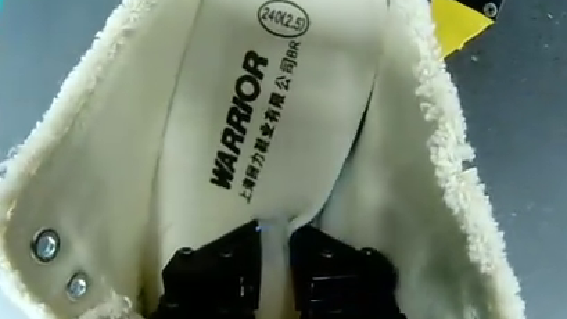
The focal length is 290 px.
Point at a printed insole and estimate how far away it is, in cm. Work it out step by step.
Pixel: (286, 39)
Edges: (171, 107), (343, 162)
Size in pixels = √((343 - 171)² + (162 - 107)²) = 181 px
Physical size ≈ 6.2 cm
Distance = focal length · physical size / size in pixels = 290 · 6.2 / 181 = 9.9 cm
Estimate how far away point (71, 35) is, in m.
0.169
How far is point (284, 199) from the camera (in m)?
0.101
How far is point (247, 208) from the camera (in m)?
0.104
